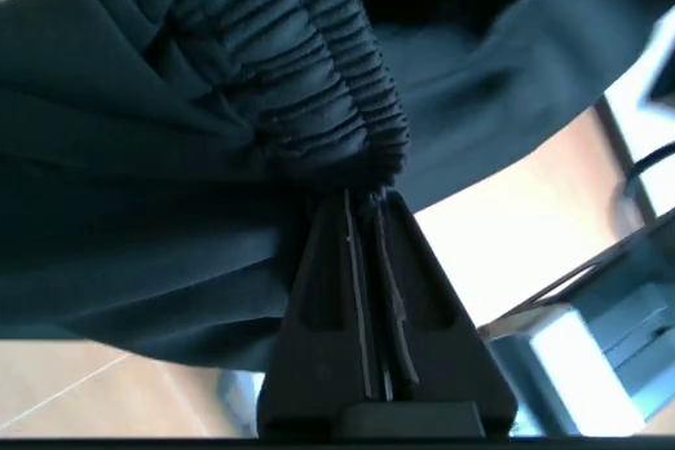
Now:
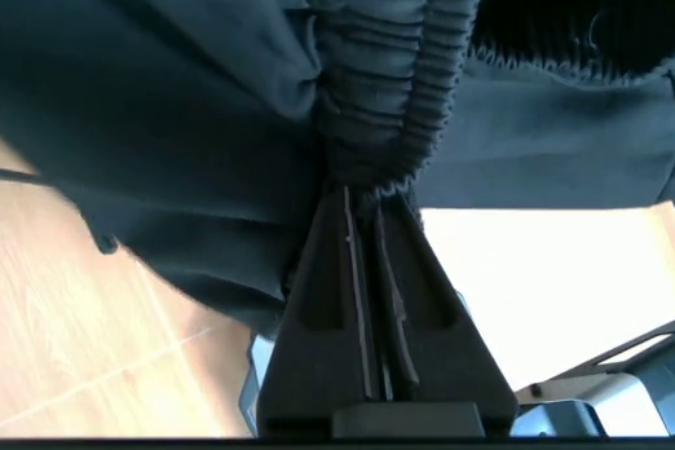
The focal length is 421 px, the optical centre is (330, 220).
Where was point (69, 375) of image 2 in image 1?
[41, 387]
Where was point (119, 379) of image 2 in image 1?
[95, 384]
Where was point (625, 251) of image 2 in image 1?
[574, 206]
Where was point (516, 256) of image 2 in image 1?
[474, 221]
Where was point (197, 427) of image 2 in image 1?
[180, 421]
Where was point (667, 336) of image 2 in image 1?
[592, 268]
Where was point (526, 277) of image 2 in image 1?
[486, 239]
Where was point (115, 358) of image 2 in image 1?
[88, 364]
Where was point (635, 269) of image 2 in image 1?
[585, 222]
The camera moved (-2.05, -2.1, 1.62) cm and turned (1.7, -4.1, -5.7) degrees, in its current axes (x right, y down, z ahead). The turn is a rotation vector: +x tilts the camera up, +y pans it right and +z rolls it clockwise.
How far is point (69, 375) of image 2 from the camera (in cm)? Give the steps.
Match in image 1: (41, 387)
Lens distortion: small
Without the rotation = (41, 387) rotated by (-1.7, 4.1, 5.7) degrees = (66, 366)
Disparity in y = 366 - 375 = -9 px, too small to triangulate
Depth by eye ≈ 117.5 cm
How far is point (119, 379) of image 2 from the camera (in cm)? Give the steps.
Match in image 1: (95, 384)
Lens distortion: small
Without the rotation = (95, 384) rotated by (-1.7, 4.1, 5.7) degrees = (116, 370)
Disparity in y = 370 - 379 = -9 px, too small to triangulate
Depth by eye ≈ 119.4 cm
